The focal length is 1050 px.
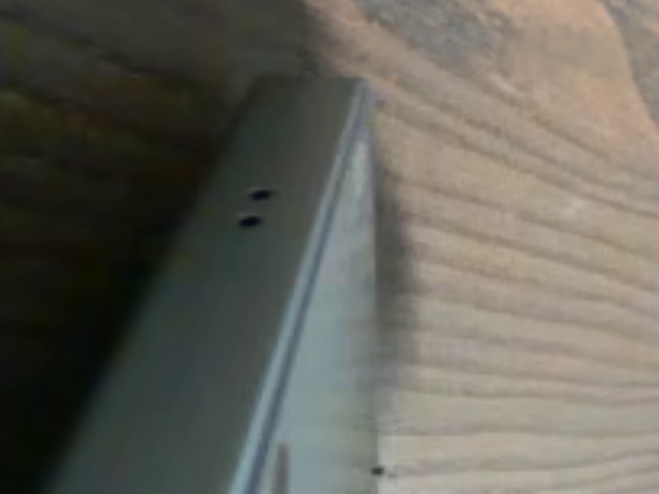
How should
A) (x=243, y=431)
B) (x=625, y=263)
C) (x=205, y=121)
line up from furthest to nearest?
(x=625, y=263) → (x=205, y=121) → (x=243, y=431)

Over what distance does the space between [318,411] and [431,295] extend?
0.04 metres

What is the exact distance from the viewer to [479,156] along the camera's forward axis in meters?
0.11

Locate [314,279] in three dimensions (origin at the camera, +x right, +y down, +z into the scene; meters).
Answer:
(-0.001, 0.002, 0.065)

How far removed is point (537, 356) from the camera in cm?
13.8

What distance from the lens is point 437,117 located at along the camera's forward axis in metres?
0.10

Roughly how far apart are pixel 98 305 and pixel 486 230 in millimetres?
54

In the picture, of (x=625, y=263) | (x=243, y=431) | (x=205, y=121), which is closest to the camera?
(x=243, y=431)

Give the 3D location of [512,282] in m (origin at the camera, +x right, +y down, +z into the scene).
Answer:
(0.022, 0.004, 0.125)

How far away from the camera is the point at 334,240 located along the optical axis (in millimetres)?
70

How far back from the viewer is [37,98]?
0.07 meters

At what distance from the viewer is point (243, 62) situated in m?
0.08

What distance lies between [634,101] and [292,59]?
7.0 cm

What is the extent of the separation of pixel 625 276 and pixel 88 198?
0.336 ft

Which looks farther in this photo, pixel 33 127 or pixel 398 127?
pixel 398 127

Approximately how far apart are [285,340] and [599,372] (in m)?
0.11

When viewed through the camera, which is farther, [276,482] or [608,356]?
[608,356]

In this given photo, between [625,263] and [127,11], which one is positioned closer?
[127,11]

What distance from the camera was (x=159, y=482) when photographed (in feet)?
0.17

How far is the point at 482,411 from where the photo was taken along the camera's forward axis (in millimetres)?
130

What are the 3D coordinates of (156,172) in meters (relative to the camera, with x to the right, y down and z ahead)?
(-0.012, -0.005, 0.077)

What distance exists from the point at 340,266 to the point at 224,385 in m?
0.02

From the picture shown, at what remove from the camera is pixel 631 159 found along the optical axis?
5.63 inches
